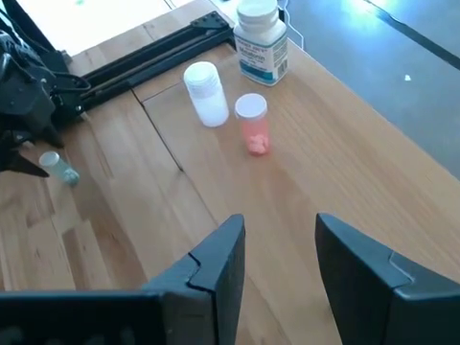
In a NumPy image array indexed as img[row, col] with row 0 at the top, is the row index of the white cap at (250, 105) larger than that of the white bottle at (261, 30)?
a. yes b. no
a.
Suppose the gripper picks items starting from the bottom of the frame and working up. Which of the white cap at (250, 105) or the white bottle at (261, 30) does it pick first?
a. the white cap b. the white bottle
a.
